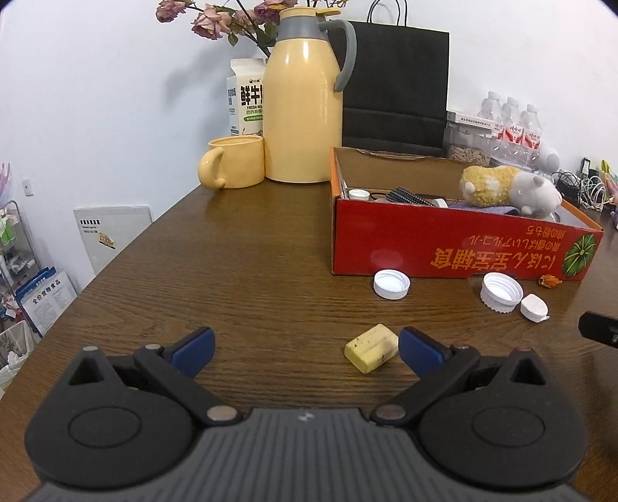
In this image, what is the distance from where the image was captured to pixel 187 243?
0.30 meters

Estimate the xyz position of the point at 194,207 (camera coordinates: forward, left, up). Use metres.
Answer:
(0.394, 0.166, 0.074)

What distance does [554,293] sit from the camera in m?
0.22

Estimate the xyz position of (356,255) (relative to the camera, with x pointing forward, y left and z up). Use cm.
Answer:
(23.5, -4.0, 0.2)

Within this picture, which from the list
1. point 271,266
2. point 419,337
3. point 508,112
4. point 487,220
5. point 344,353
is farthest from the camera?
point 508,112

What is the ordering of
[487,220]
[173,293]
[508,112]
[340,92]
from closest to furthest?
[487,220], [173,293], [340,92], [508,112]

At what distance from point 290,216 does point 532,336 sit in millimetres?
301

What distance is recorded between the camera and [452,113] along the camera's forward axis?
0.47 meters

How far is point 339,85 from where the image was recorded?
391mm

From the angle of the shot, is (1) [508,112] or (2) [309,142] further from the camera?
(1) [508,112]

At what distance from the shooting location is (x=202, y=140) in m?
0.70

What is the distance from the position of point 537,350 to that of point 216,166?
478 millimetres

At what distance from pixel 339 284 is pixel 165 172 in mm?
740

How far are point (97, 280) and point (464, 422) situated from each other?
315 mm

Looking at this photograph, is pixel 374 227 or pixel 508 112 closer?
pixel 374 227

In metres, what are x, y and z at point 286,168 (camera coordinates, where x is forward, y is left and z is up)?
(0.460, 0.034, 0.147)

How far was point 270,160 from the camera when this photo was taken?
18.43 inches

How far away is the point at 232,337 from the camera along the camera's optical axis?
190 millimetres

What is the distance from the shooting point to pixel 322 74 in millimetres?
383

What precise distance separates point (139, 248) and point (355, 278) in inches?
9.64

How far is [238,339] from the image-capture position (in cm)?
18.9

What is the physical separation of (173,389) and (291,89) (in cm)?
44.0

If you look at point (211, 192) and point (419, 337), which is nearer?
point (419, 337)
